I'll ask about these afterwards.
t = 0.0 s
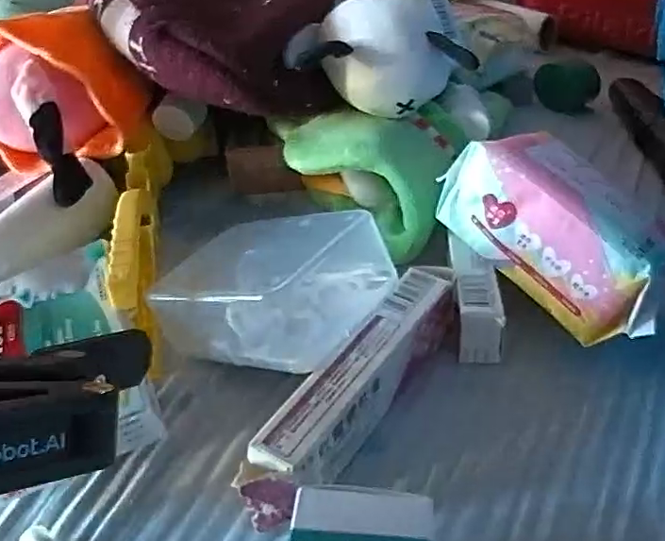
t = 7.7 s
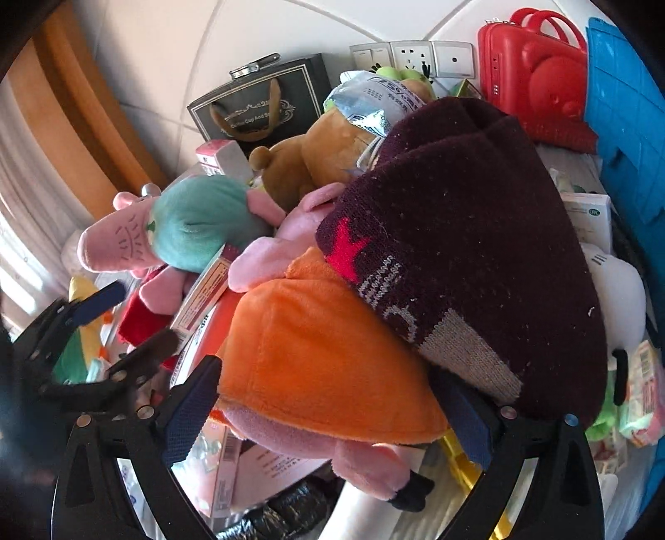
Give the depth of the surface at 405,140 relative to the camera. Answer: 10.1 cm.
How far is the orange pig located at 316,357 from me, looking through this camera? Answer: 8.7 cm.
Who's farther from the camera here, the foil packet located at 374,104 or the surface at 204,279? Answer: The surface at 204,279.
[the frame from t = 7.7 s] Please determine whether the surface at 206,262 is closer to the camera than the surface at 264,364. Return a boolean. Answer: False
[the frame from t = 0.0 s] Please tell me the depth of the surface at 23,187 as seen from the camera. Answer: 30.4 cm.
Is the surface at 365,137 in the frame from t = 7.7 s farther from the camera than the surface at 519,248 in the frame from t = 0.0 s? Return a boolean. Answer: False
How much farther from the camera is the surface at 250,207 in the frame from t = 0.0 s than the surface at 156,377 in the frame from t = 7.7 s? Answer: 10.1 cm.
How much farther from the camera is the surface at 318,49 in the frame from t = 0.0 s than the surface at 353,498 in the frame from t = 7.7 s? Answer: 13.4 cm.
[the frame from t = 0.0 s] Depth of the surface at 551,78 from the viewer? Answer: 41.8 cm.
